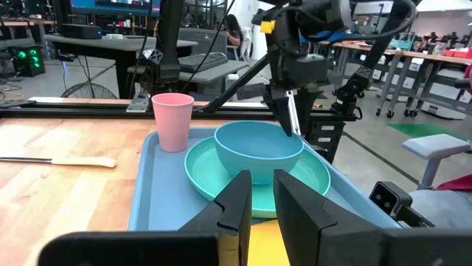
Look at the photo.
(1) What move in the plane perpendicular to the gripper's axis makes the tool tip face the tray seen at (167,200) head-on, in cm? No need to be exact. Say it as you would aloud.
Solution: Left by twelve centimetres, down by sixteen centimetres.
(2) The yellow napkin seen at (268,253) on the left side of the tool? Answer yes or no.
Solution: No.
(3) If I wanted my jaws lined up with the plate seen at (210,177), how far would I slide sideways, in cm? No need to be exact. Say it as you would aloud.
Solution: Left by six centimetres.
